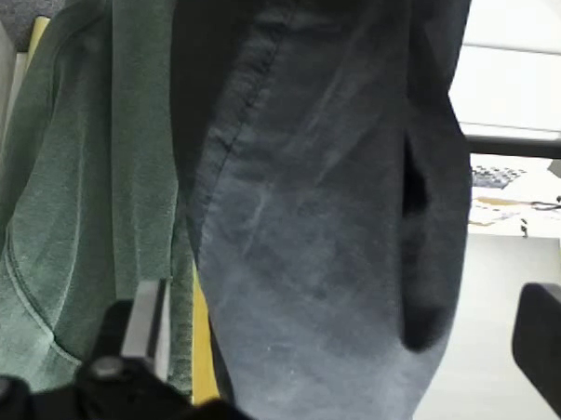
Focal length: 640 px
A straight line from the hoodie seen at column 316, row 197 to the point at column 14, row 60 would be 2.8 metres long.
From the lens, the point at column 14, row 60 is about 2.6 metres away.
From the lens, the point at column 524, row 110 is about 2.0 metres away.
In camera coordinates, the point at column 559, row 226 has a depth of 2.5 metres.
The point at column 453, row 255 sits 0.2 metres from the camera.
